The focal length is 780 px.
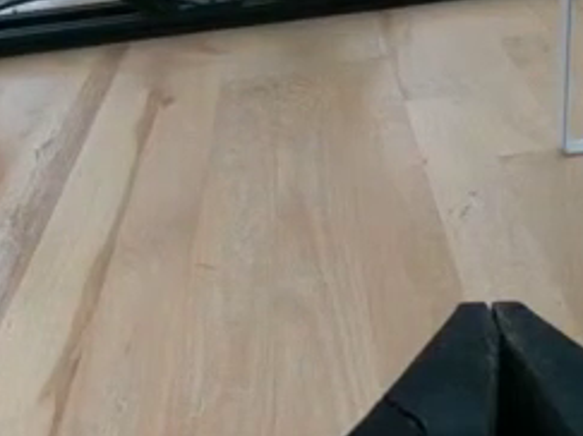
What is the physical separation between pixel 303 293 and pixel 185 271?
0.232 feet

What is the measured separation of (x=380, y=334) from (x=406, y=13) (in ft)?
1.451

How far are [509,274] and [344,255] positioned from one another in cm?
9.1

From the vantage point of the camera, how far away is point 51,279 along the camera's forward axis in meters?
0.452

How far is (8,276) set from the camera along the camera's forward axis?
1.506 ft

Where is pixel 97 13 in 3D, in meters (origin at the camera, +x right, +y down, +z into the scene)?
(-0.185, -0.201, 0.787)

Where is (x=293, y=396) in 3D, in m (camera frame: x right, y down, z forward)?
(0.003, 0.078, 0.345)

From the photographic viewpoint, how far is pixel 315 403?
338 millimetres

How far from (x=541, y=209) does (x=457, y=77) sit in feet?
0.639

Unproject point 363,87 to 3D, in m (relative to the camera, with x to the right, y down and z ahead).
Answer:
(0.058, -0.102, 0.599)

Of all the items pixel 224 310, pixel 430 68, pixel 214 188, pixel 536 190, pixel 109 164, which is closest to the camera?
pixel 224 310

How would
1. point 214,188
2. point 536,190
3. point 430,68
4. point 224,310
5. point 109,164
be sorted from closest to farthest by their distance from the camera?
point 224,310 < point 536,190 < point 214,188 < point 109,164 < point 430,68

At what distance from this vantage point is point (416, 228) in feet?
1.416

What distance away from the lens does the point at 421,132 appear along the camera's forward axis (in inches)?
20.62

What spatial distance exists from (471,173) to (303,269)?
0.421 ft

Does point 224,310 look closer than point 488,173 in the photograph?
Yes

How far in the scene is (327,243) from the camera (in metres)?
0.435

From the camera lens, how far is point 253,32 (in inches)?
29.04

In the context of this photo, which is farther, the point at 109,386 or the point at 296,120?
the point at 296,120

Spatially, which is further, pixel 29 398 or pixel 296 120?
pixel 296 120

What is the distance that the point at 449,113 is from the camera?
54.1cm

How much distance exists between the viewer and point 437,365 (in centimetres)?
8.1

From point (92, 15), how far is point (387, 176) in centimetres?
42.7
